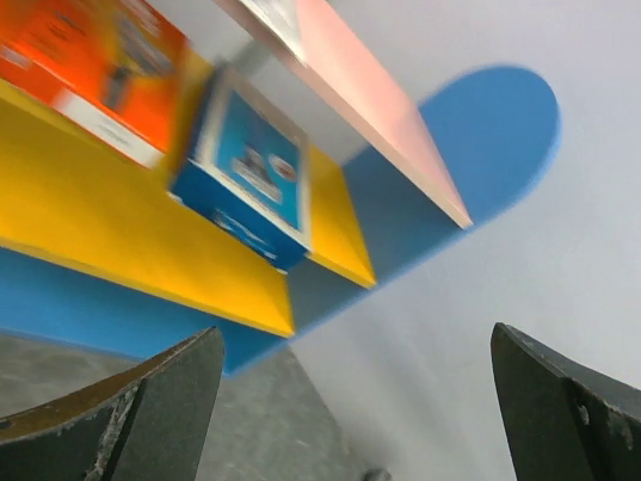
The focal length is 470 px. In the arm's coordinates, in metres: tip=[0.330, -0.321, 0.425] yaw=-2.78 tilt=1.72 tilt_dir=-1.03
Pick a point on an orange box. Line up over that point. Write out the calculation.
Orange box: at (98, 56)
Going straight down, the gripper lands: left of the picture
Error right in the picture ≈ -0.142 m (measured in the arm's xy plane; from this camera angle, the point appears right of the landing spot)
Error up in the picture ≈ 0.227 m
Picture right, in the arm's axes = (cos(yaw), sin(yaw)) = (cos(-2.78), sin(-2.78)) = (-0.935, -0.354)
Picture up, in the arm's axes = (-sin(yaw), cos(yaw)) = (0.354, -0.935)
Move = error right * picture right + error up * picture up = -0.142 * (-0.935, -0.354) + 0.227 * (0.354, -0.935) = (0.213, -0.162) m
Goal = tip + move = (0.330, -0.321) + (0.213, -0.162) = (0.543, -0.483) m
Length of the move = sqrt(0.213^2 + (-0.162)^2) = 0.268 m
Lined up before moving (within 0.02 m)? 0.268 >= 0.02, so no
